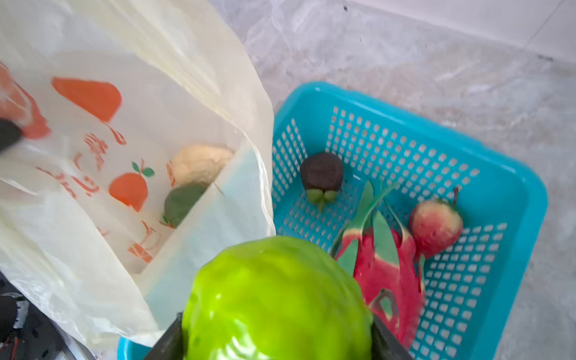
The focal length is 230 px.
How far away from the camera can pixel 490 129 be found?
1.130 ft

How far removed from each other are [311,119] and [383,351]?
258mm

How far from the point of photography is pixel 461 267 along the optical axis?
9.02 inches

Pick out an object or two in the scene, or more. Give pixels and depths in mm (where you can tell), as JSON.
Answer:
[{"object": "mangosteen", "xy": [320, 173], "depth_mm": 300}, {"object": "small red fruit", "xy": [435, 227], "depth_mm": 251}, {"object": "plastic bag", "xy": [104, 144]}, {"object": "teal basket", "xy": [390, 141], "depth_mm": 268}, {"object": "dragon fruit", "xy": [380, 259], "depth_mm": 212}, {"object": "bumpy light green fruit", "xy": [276, 295], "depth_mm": 64}]

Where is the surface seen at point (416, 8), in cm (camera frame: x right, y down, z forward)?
(22.5, -27.9, 41.8)

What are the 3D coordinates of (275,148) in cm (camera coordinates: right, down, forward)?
(-1.5, -3.4, 27.8)

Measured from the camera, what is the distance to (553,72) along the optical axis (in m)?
0.366

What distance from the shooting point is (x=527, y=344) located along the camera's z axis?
247 mm

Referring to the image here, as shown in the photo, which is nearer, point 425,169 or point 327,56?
point 425,169

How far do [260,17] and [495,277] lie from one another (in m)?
0.565

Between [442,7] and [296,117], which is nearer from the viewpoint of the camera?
[296,117]

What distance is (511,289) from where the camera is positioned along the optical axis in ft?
0.587

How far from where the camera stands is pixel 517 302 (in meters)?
0.262

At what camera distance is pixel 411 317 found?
20.8cm

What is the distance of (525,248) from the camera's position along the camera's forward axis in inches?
7.38

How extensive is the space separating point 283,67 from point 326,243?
319mm

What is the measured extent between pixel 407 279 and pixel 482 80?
34.7cm

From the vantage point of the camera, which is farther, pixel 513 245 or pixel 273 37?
pixel 273 37
